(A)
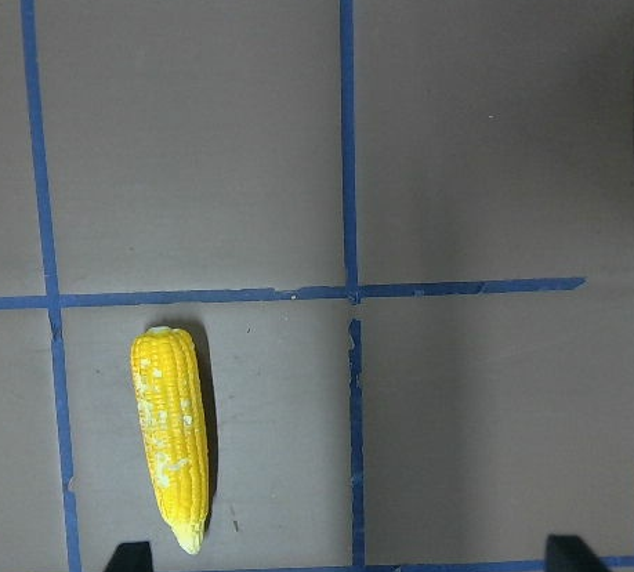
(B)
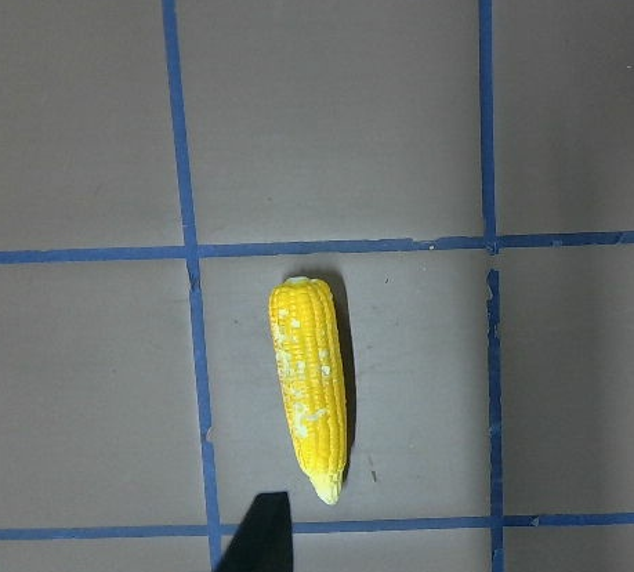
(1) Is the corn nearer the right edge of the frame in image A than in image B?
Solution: No.
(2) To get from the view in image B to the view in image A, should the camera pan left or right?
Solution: Right.
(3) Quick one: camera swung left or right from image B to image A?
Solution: Right.
